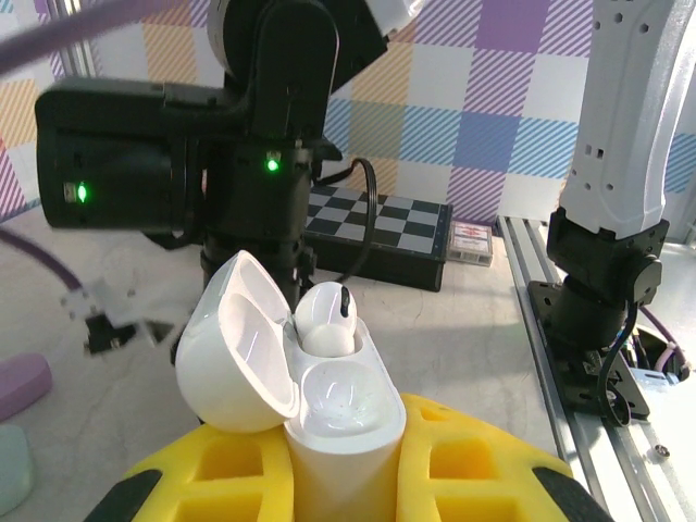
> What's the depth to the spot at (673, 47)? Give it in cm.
Roughly 26.6 cm.
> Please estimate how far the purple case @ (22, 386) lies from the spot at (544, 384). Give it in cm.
About 43.8 cm.
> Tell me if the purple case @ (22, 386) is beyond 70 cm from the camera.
no
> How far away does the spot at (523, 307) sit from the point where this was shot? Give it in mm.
Around 496 mm.
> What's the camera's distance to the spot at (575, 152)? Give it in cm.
It's about 34.7 cm away.
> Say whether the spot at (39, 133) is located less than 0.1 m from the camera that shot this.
no
